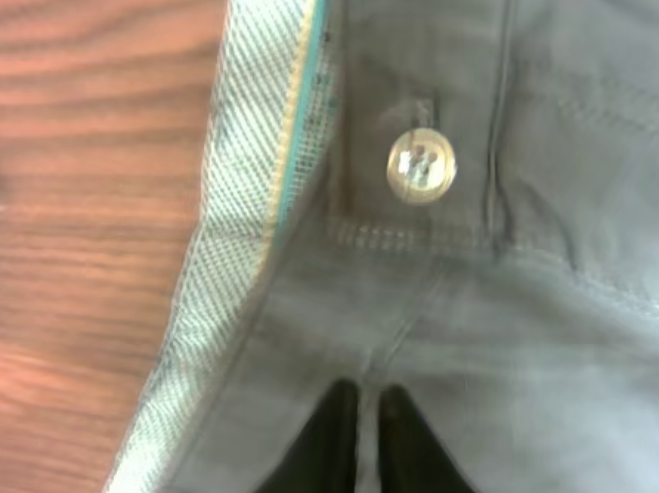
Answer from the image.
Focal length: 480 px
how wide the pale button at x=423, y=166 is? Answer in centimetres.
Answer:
1.7 cm
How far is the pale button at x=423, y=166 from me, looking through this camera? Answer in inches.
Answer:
4.8 in
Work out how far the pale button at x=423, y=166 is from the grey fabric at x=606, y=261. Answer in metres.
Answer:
0.053 m
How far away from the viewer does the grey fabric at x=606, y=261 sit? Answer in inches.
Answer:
4.8 in
